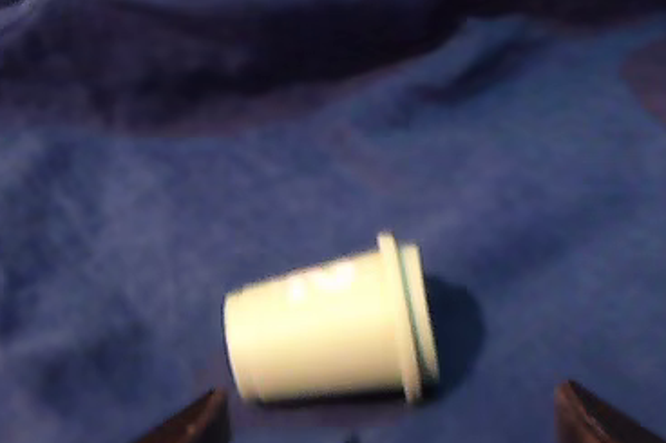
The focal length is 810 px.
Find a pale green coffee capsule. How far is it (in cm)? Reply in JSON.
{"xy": [332, 322], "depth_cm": 16.7}
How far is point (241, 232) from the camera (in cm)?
22.0
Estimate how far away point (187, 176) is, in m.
0.24
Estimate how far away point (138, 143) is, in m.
0.25
